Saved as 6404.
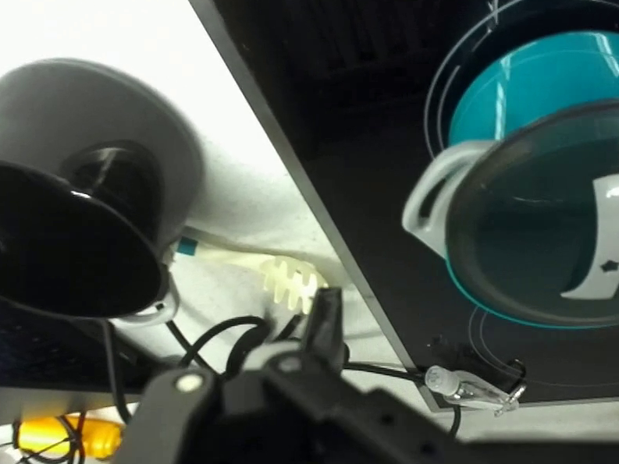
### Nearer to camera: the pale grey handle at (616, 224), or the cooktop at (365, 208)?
the pale grey handle

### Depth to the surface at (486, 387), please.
46.9 centimeters

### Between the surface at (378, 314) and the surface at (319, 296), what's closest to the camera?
the surface at (319, 296)

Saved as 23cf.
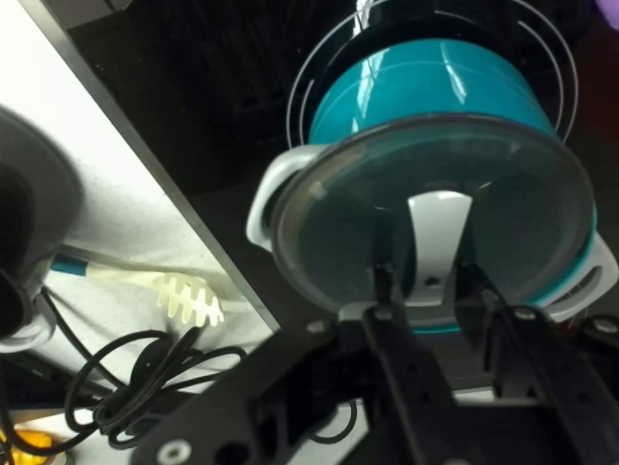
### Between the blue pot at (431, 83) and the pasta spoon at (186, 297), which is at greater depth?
the pasta spoon

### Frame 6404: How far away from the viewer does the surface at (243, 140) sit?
31.9 centimeters

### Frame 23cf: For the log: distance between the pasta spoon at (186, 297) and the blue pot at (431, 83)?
23.6 centimeters

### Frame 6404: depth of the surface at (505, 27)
23.7 centimeters

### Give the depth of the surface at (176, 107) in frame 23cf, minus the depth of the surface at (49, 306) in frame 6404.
-8.5 centimeters

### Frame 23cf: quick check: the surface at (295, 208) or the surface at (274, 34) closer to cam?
the surface at (295, 208)

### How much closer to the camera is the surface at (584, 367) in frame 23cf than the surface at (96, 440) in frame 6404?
55.5 centimeters

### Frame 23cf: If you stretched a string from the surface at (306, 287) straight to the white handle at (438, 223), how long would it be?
5.7 centimeters

